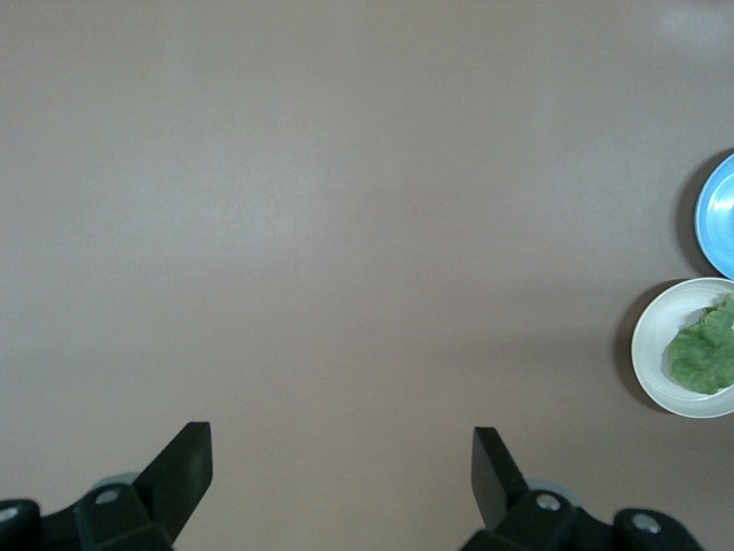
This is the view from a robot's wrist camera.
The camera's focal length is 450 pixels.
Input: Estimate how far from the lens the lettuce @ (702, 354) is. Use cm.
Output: 61.8 centimeters.
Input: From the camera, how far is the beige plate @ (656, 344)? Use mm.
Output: Its depth is about 626 millimeters.
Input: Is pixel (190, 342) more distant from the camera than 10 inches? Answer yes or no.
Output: yes
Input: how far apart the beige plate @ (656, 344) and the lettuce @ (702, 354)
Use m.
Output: Around 0.061 meters.
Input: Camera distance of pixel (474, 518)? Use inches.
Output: Looks like 26.3 inches.
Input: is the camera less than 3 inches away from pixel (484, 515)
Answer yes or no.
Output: no
